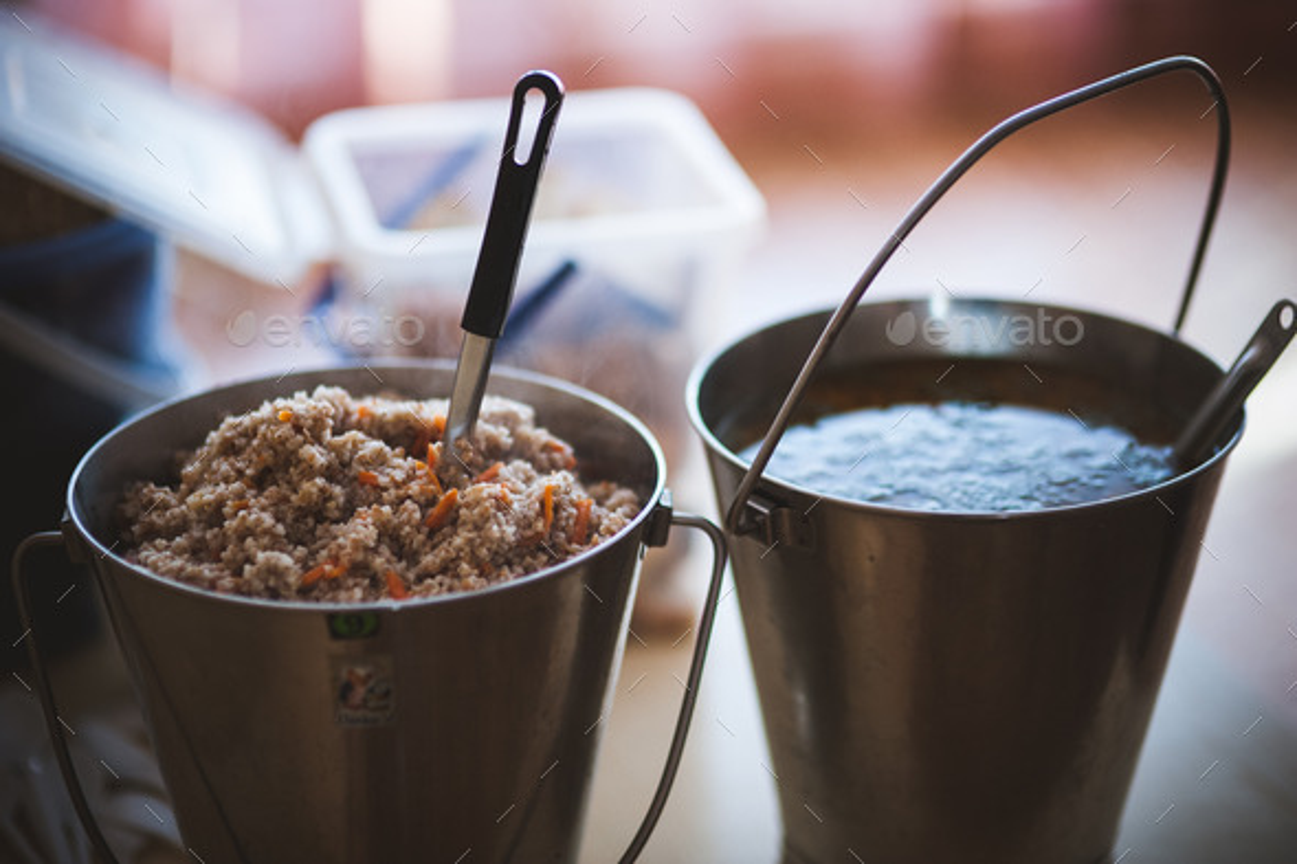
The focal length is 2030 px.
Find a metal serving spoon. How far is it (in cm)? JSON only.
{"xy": [500, 253], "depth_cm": 94.9}
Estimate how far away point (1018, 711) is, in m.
1.014
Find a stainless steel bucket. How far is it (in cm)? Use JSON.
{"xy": [952, 601], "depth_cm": 98.1}
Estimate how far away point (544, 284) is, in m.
1.239
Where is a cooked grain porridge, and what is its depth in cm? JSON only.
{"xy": [368, 502], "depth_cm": 97.0}
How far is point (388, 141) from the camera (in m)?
1.418
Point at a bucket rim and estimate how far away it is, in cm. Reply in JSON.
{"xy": [368, 605], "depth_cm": 87.1}
